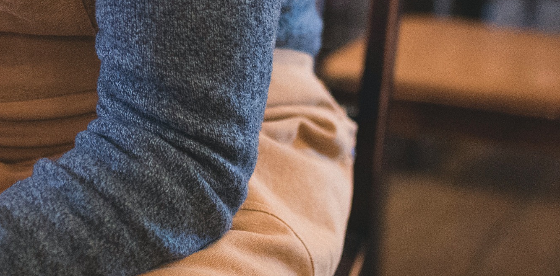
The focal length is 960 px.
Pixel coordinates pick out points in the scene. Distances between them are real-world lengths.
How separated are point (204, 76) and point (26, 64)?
164mm

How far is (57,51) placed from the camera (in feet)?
1.95

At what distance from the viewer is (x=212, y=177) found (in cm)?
51

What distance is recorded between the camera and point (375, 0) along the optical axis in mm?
798

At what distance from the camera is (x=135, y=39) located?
482 mm

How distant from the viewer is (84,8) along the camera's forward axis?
0.56 metres

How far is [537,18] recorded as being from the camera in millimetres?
3349

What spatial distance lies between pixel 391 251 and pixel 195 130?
1.20m

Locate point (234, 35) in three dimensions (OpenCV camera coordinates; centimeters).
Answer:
(-2, -5, 49)

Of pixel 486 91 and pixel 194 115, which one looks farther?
pixel 486 91

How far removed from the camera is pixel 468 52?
1273mm

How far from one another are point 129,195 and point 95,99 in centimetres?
14

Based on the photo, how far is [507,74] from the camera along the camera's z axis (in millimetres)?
1194

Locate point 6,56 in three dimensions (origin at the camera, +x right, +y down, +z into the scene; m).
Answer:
(-0.17, -0.05, 0.59)

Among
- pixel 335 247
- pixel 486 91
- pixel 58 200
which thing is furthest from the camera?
pixel 486 91

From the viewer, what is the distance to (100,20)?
1.65 ft

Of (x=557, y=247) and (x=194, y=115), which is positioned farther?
(x=557, y=247)

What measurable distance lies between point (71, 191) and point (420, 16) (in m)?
1.24

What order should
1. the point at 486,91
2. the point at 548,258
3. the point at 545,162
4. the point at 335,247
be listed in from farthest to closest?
the point at 545,162
the point at 548,258
the point at 486,91
the point at 335,247

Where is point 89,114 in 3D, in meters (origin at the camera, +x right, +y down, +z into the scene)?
(-0.12, -0.01, 0.61)

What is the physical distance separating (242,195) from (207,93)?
8 centimetres

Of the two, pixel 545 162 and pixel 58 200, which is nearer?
pixel 58 200

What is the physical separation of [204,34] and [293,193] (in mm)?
181
